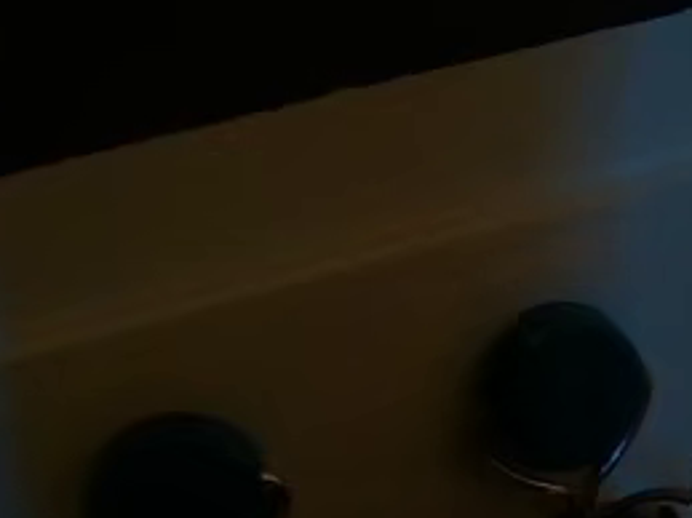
Question: What depth would a depth sensor at the camera report for the surface at x=642, y=212?
[A] 0.160 m
[B] 0.103 m
[C] 0.066 m
[D] 0.249 m
Answer: [B] 0.103 m

Question: Does the surface at x=615, y=316 sit beyond the 0.062 m mark from the camera?
[A] No
[B] Yes
Answer: [B] Yes

Question: How far from the camera would you say the surface at x=169, y=276 is?
[A] 0.187 m
[B] 0.100 m
[C] 0.654 m
[D] 0.349 m
Answer: [B] 0.100 m

Question: Where along the depth axis is the surface at x=621, y=238, counting from the camera?
[A] 0.073 m
[B] 0.103 m
Answer: [B] 0.103 m

Question: The surface at x=623, y=220 is how far from the camera?
[A] 0.103 m
[B] 0.053 m
Answer: [A] 0.103 m

Question: What is the Euclidean distance between the surface at x=594, y=20 and the surface at x=140, y=396?
[A] 0.056 m
[B] 0.118 m
[C] 0.249 m
[D] 0.026 m
Answer: [A] 0.056 m

Question: If I drew a straight line from the surface at x=615, y=316 to the surface at x=623, y=220, how long would it be (m)?
Answer: 0.010 m

